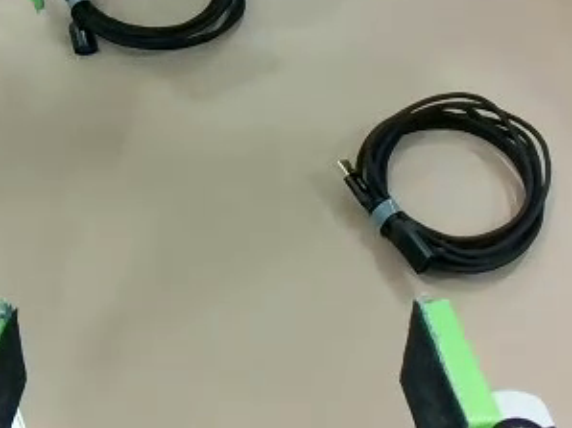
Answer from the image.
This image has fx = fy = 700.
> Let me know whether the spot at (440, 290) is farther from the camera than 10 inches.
yes
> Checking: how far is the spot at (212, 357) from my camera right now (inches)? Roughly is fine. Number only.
16
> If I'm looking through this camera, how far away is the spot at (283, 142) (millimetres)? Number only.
491
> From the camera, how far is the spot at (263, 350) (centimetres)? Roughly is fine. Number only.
41
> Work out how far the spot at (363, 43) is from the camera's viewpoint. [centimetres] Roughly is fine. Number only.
55
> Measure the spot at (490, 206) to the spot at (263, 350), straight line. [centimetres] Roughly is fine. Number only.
18
